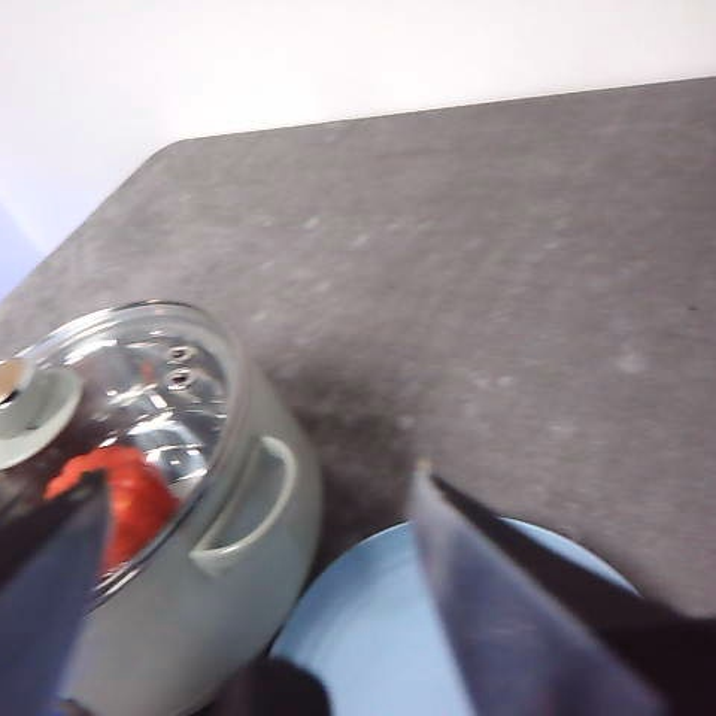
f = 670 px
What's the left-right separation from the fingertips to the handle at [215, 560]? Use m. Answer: Left: 0.021 meters
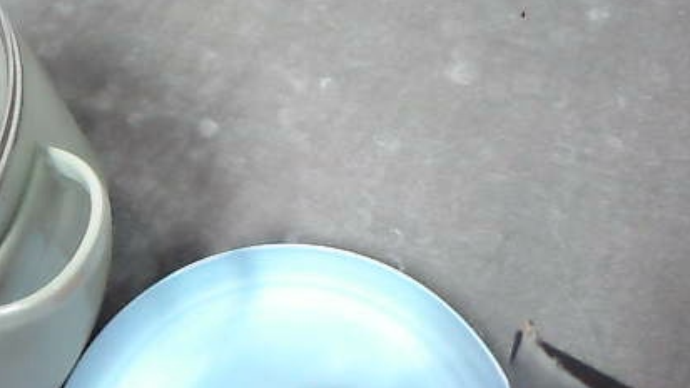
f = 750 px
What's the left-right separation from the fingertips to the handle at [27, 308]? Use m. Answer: Left: 0.072 meters
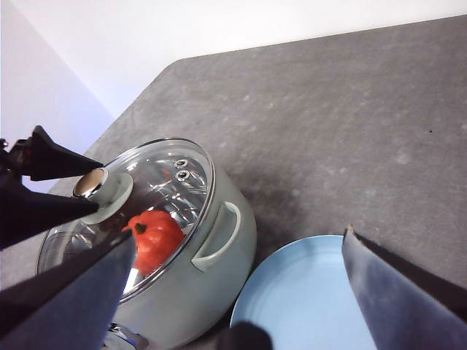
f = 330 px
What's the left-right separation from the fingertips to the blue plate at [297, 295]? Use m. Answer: Right: 0.066 meters
